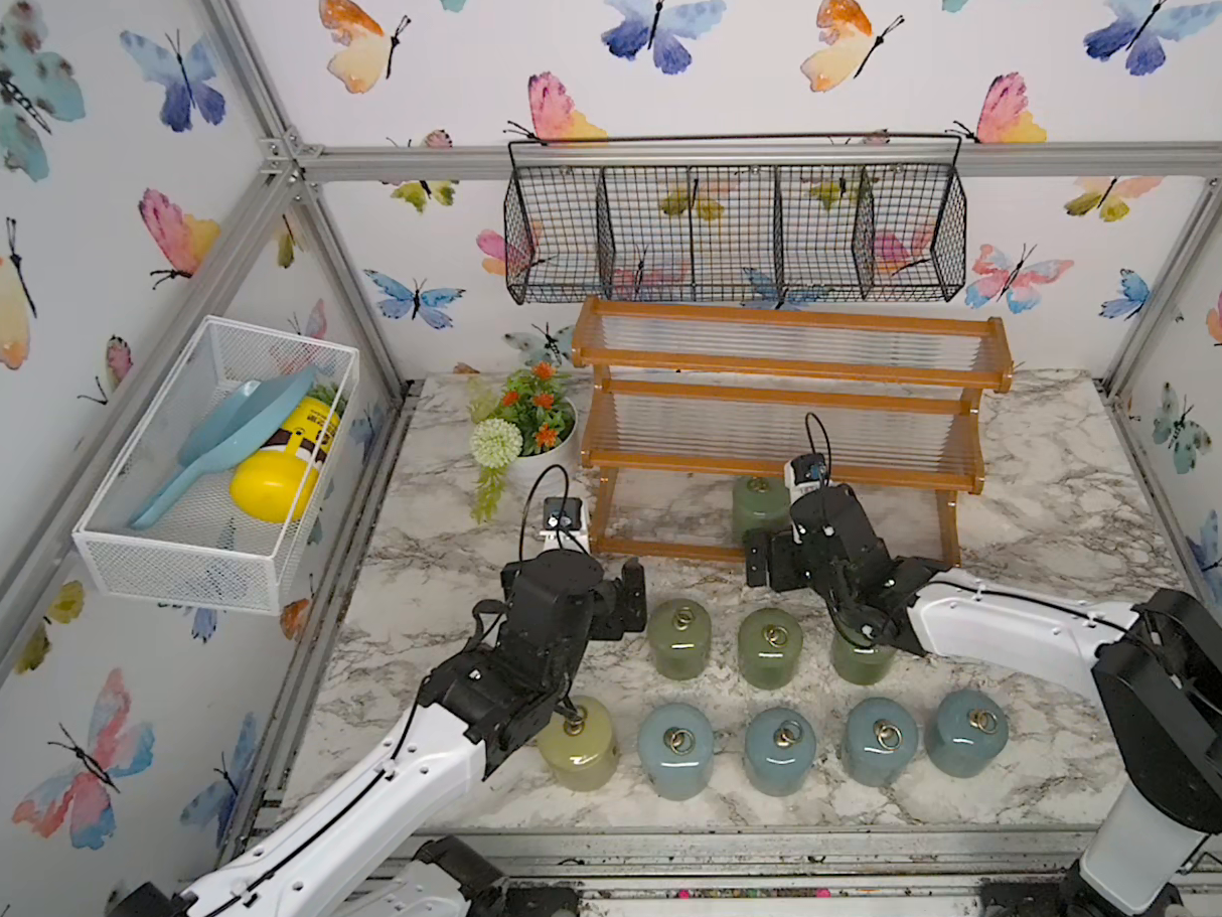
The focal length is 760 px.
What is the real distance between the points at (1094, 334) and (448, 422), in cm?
102.0
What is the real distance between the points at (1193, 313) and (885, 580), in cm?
73.3
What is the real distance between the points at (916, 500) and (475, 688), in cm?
70.5
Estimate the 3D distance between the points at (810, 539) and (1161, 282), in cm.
76.0
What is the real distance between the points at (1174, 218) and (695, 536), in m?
0.785
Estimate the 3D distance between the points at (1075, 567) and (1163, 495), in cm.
24.9
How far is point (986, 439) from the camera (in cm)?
117.2
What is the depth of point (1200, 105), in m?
0.921
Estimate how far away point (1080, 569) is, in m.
1.017
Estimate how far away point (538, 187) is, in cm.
96.0
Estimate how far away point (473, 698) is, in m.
0.564
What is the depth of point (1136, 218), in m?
1.033
